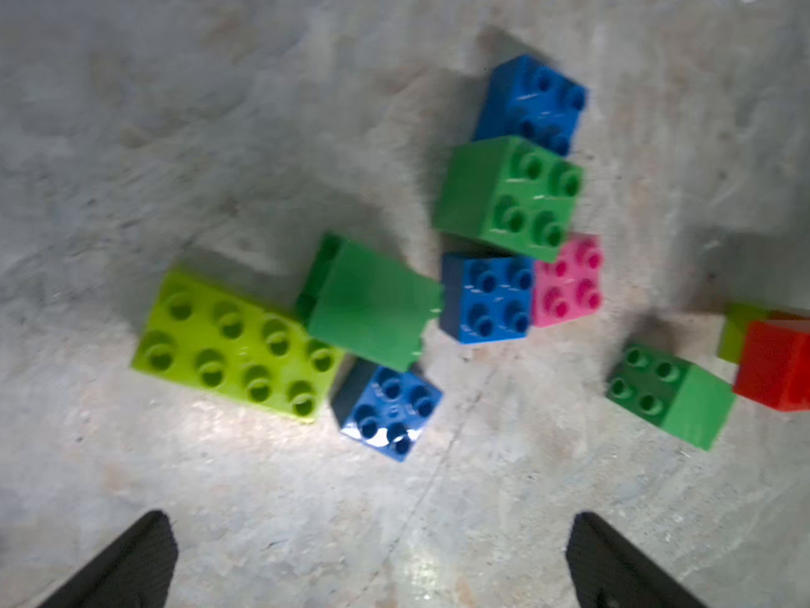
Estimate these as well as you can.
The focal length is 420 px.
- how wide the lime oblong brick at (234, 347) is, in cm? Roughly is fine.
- The span of the lime oblong brick at (234, 347) from edge to edge is 3 cm.
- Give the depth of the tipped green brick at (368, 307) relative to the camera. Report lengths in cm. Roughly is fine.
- The z-distance from the camera to the tipped green brick at (368, 307) is 14 cm.
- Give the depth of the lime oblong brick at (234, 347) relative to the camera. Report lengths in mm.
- The distance from the camera to the lime oblong brick at (234, 347) is 138 mm.
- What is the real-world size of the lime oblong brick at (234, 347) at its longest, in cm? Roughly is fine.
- Measured along its longest side, the lime oblong brick at (234, 347) is about 6 cm.
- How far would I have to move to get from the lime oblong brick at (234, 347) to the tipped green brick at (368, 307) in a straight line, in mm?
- The estimated distance from the tipped green brick at (368, 307) to the lime oblong brick at (234, 347) is 46 mm.
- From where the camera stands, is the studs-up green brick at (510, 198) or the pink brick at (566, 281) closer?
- From the camera's viewpoint, the closer of the studs-up green brick at (510, 198) and the pink brick at (566, 281) is the studs-up green brick.
